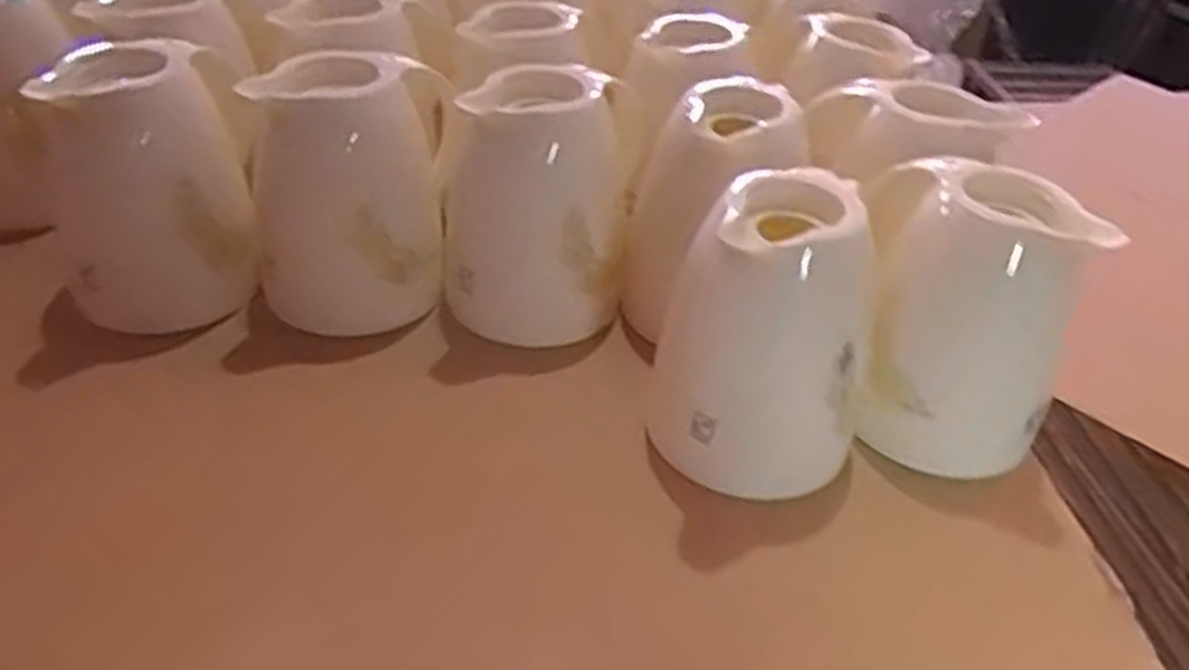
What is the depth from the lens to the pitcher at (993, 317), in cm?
67.4
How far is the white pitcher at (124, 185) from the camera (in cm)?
66.0
